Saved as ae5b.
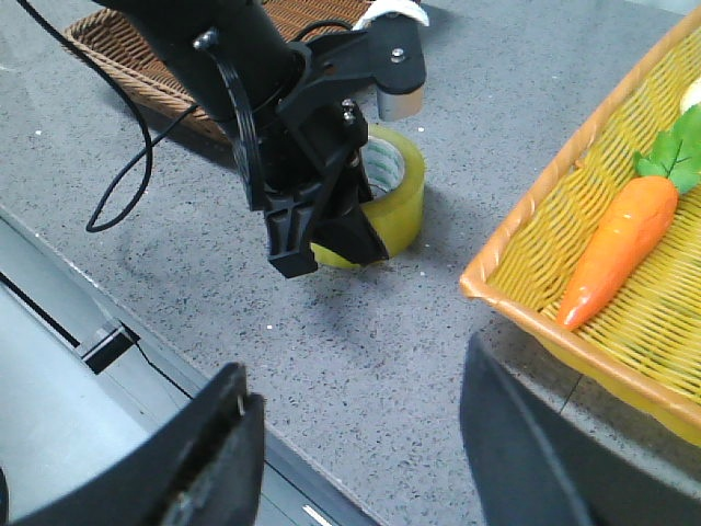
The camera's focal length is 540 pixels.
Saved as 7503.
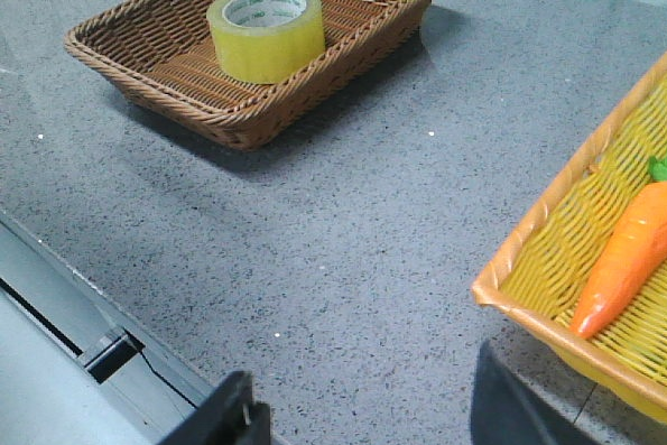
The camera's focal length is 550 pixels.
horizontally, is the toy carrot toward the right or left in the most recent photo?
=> right
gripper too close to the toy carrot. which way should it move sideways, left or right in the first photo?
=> left
